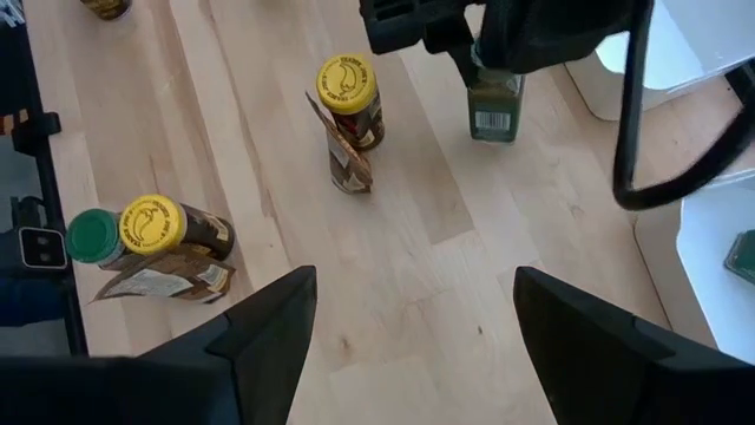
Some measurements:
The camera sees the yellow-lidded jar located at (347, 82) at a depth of 307 mm.
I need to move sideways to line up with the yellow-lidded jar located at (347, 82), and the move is 37 mm left.
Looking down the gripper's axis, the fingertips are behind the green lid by 176 mm.
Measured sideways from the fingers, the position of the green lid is 239 mm left.
